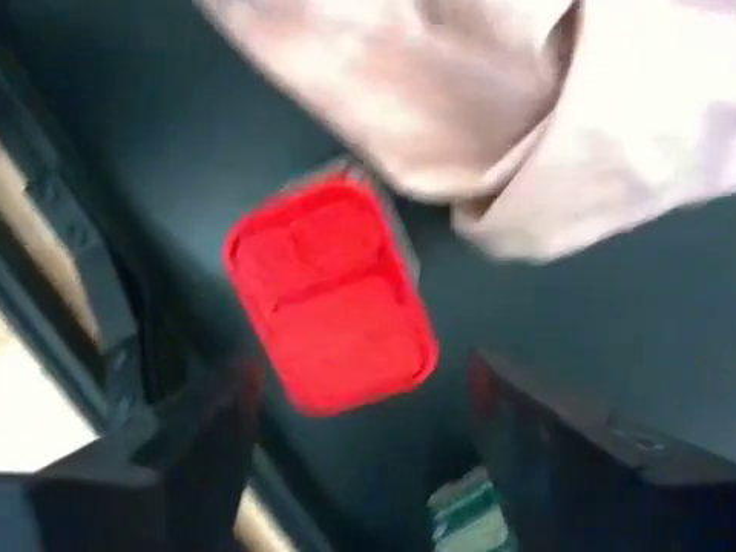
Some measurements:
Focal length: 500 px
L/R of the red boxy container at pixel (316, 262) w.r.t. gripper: left
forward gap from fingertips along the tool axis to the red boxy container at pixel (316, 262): 0.040 metres
